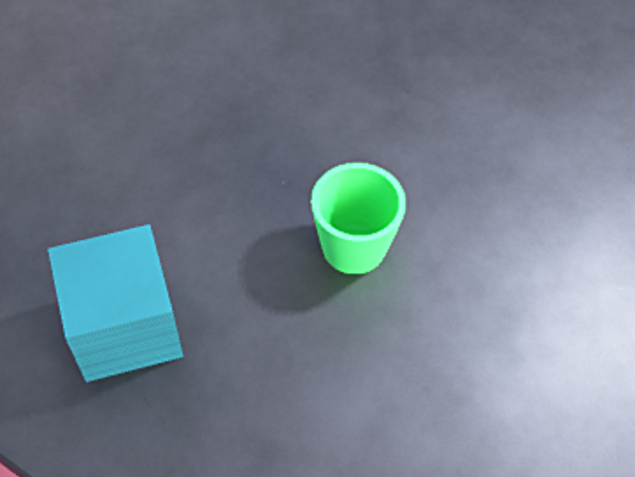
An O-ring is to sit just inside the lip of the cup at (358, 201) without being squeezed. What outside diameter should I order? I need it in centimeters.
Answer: 5.1
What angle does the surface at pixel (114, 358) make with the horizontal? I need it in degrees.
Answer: 90
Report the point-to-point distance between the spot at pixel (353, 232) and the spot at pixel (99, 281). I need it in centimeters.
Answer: 17.9
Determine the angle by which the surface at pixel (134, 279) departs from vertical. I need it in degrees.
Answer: 90
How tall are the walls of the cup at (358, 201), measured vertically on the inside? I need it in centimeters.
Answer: 5.1
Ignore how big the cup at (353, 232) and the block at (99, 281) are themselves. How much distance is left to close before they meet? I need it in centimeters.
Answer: 9.9
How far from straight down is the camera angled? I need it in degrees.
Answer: 32
